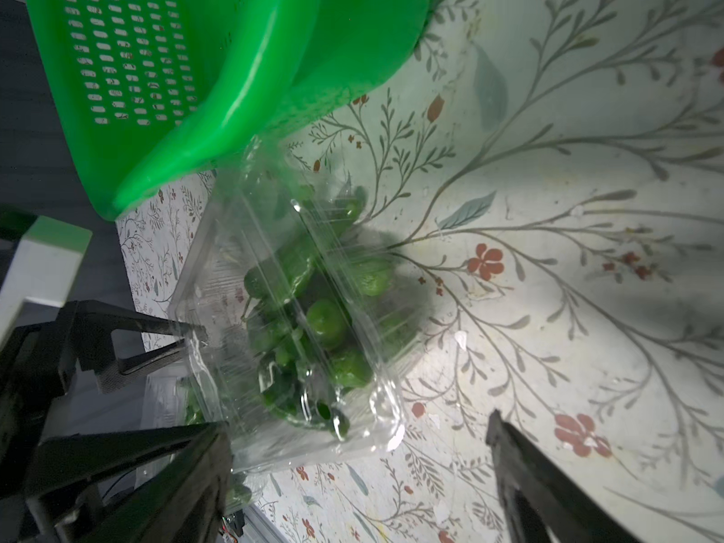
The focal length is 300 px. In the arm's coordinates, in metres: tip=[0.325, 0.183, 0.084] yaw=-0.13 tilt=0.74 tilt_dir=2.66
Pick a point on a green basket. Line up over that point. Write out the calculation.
Green basket: pixel (171, 78)
Going straight down, the gripper lands at: (466, 347)
Error right in the image ≈ -0.232 m
Error up in the image ≈ 0.150 m
Image right, in the arm's axes = (cos(yaw), sin(yaw)) = (cos(-0.13), sin(-0.13)) = (0.992, -0.130)
Image up, in the arm's axes = (-sin(yaw), cos(yaw)) = (0.130, 0.992)
Move = error right × image right + error up × image up = -0.232 × (0.992, -0.130) + 0.150 × (0.130, 0.992) = (-0.211, 0.179) m
Target = tip + move = (0.325, 0.183) + (-0.211, 0.179) = (0.114, 0.362) m
Distance to move = √((-0.211)² + 0.179²) = 0.277 m
Lined up already (within 0.02 m)? 0.277 ≥ 0.02, so no
